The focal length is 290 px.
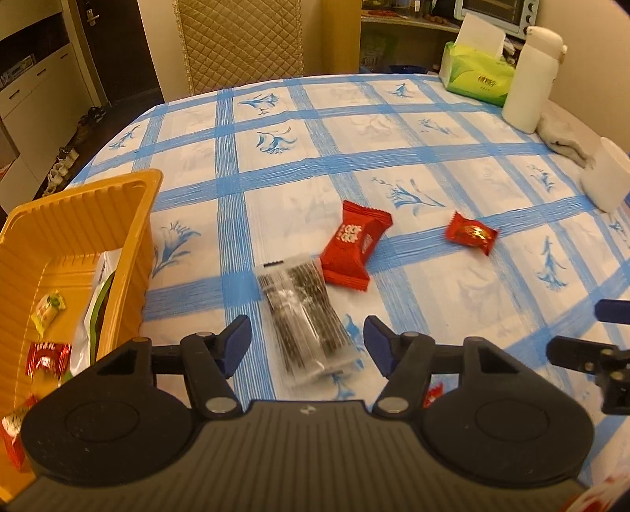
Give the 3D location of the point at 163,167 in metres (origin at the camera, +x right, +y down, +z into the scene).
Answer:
(-0.172, -0.098, 0.311)

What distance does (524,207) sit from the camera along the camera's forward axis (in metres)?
0.260

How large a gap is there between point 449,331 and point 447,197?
5.59 inches

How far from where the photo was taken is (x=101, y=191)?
0.199m

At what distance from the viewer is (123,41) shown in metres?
1.811

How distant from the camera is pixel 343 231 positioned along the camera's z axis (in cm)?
21.5

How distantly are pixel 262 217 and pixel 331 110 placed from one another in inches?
8.28

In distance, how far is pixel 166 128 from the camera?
1.204 feet

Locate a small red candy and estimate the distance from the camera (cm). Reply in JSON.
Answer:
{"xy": [470, 233], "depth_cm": 22.2}

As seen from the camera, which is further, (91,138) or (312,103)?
(91,138)

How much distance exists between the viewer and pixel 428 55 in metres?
1.096

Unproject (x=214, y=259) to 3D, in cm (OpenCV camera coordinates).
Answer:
(-7.6, 0.8, 23.2)

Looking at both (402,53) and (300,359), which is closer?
(300,359)

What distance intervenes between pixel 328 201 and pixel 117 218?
7.55 inches

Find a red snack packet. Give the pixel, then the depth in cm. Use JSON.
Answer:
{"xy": [352, 248], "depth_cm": 20.3}

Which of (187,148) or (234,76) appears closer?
(187,148)

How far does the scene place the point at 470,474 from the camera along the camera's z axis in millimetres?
35

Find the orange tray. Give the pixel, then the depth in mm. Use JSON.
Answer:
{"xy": [79, 220], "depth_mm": 212}

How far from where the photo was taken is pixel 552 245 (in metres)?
0.229

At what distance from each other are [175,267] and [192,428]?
0.200 meters
